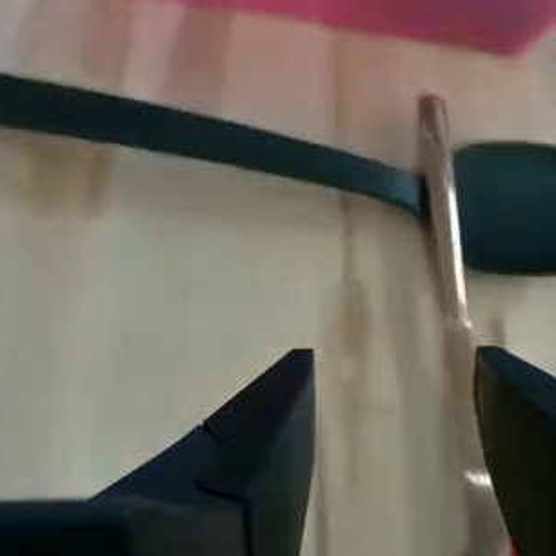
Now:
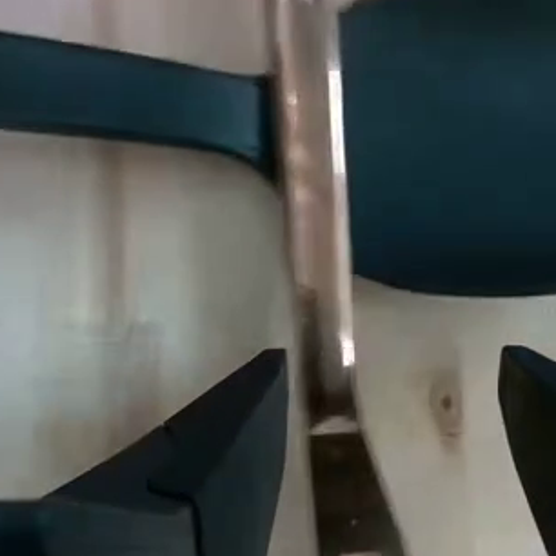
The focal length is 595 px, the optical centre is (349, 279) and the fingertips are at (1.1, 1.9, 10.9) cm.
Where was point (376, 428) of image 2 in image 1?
[469, 337]
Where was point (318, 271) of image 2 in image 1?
[447, 256]
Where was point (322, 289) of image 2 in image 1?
[449, 265]
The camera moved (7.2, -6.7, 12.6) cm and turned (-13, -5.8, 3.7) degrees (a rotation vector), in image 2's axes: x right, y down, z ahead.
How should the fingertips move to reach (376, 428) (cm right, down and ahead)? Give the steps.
In image 1: (469, 337)
Lens distortion: small
With the camera's turn undone = (469, 337) rotated by (13, 5.8, -3.7) degrees = (533, 191)
Shift in y = 191 - 428 = -237 px
Pixels from centre = 191 - 279 = -88 px
Depth = (focal length * move down - pixels from centre * move ahead) / shift = (595 * (-6.7) - (-88) * 12.6) / (-237) = (-3986.5 - (-1108.8)) / (-237) = -2877.7 / (-237) = 12.1 cm
Right of the camera = (x - centre x) * depth / focal length = (376 - 349) * 12.1 / 595 = 0.5 cm
Down from the camera = (y - centre y) * depth / focal length = (428 - 279) * 12.1 / 595 = 3.0 cm
From the fingertips = (right, down, depth) - fingertips = (0.5, 3.0, 12.1) - (1.1, 1.9, 10.9) = (-0.6, 1.1, 1.2) cm
Is that point where the fingertips would close? maybe
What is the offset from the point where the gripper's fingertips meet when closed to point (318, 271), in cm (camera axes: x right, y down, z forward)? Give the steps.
In image 1: (447, 256)
Lens distortion: small
With the camera's turn undone = (447, 256) rotated by (13, 5.8, -3.7) degrees = (509, 106)
Shift in x = 509 - 318 = 191 px
Pixels from centre = 509 - 349 = 160 px
Depth = (focal length * move right - pixels from centre * move ahead) / shift = (595 * 7.2 - 160 * 12.6) / 191 = (4284 - 2016) / 191 = 2268 / 191 = 11.9 cm
Right of the camera = (x - centre x) * depth / focal length = (318 - 349) * 11.9 / 595 = -0.6 cm
Down from the camera = (y - centre y) * depth / focal length = (271 - 279) * 11.9 / 595 = -0.2 cm
From the fingertips = (right, down, depth) - fingertips = (-0.6, -0.2, 11.9) - (1.1, 1.9, 10.9) = (-1.7, -2.1, 1.0) cm
Is that point where the fingertips would close? no
